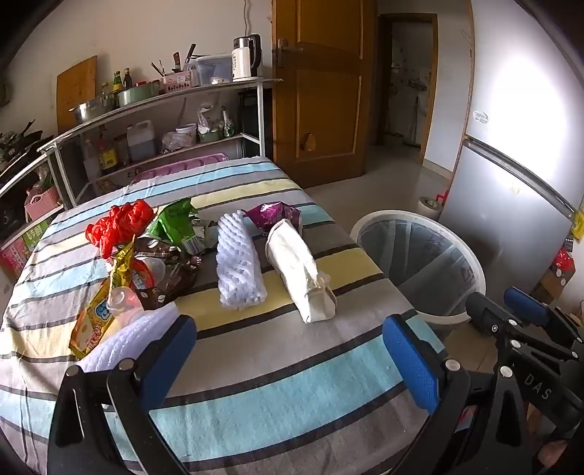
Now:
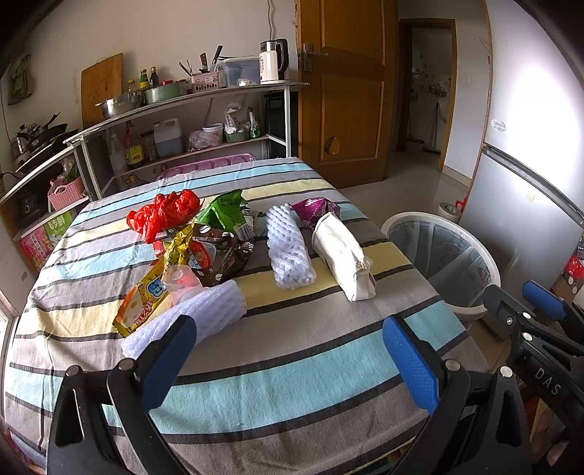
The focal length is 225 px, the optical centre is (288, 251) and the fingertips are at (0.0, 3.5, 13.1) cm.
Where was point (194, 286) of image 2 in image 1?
[139, 308]
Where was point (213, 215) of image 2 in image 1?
[161, 227]
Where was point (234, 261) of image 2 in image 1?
[181, 279]
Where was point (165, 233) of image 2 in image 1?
[117, 248]
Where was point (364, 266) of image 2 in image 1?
[317, 285]
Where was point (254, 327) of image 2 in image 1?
[199, 353]
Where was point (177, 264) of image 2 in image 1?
[120, 286]
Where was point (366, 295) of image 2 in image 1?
[323, 316]
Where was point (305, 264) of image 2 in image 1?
[251, 283]
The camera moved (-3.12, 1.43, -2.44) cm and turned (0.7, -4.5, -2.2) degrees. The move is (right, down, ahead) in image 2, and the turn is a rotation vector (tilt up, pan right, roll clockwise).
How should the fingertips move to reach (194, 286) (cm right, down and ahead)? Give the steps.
Same point in image 1: (139, 308)
Lens distortion: too large to triangulate
Depth by eye ~ 17.5 cm
Right of the camera ~ -7.9 cm
Down from the camera ~ 2.9 cm
Offset = (right, down, depth) - fingertips = (-7.9, 2.9, 17.5) - (0.0, 3.5, 13.1) = (-7.9, -0.6, 4.4) cm
Between the fingers? no
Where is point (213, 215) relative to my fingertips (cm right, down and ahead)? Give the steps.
Same point in image 1: (161, 227)
Lens distortion: too large to triangulate
Depth by eye ~ 24.9 cm
Right of the camera ~ -8.8 cm
Down from the camera ~ -4.2 cm
Offset = (right, down, depth) - fingertips = (-8.8, -4.2, 24.9) - (0.0, 3.5, 13.1) = (-8.8, -7.7, 11.8) cm
Between the fingers? no
